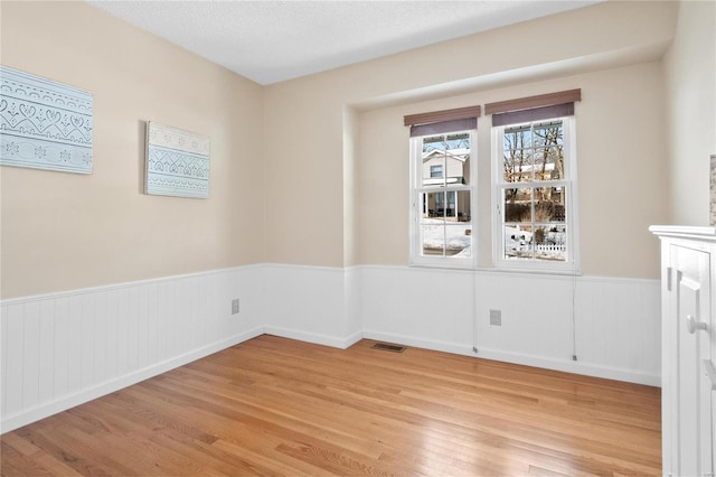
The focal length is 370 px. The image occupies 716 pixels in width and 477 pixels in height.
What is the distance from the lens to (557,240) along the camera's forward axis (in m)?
3.22

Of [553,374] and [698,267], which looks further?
[553,374]

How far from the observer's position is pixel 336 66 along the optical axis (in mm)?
3756

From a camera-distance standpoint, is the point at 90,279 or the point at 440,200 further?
the point at 440,200

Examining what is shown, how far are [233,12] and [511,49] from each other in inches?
87.2

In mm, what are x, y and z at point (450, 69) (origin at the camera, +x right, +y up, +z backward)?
(813, 1482, -3229)

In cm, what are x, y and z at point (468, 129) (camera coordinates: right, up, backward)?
(105, 104, -350)

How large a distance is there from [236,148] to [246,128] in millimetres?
297

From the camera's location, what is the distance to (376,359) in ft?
11.2

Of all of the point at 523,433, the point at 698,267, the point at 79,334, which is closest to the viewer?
the point at 698,267

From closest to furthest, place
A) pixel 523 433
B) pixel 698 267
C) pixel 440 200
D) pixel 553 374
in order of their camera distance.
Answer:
pixel 698 267
pixel 523 433
pixel 553 374
pixel 440 200

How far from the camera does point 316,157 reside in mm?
3932

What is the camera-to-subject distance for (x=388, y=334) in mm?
3922

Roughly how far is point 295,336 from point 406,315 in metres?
1.24

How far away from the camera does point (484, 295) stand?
11.3 feet

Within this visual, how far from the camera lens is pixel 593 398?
2.61m

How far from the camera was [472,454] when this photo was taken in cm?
198

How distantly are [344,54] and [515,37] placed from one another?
4.93 feet

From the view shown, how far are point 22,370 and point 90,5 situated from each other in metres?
2.53

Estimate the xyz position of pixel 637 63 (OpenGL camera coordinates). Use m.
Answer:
(2.17, 1.36, -2.86)

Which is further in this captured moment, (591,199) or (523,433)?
(591,199)

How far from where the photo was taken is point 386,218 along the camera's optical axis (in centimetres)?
394

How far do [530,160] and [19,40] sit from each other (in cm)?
386
